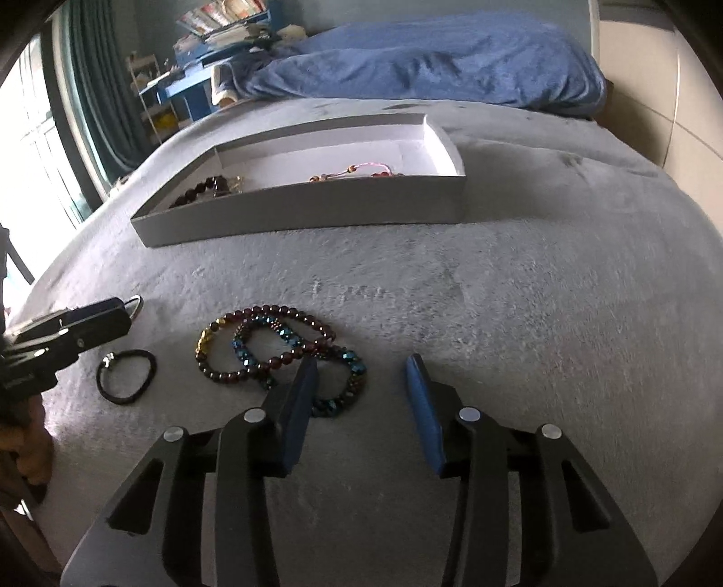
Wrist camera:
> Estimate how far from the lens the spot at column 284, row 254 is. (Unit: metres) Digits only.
0.178
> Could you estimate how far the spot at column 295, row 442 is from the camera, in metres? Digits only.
0.074
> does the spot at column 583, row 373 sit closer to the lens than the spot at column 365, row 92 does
yes
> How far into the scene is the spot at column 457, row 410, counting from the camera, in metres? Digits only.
0.077
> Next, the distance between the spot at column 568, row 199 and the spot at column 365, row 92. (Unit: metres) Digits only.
0.771
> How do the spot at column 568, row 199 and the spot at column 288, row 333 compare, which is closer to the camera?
spot at column 288, row 333
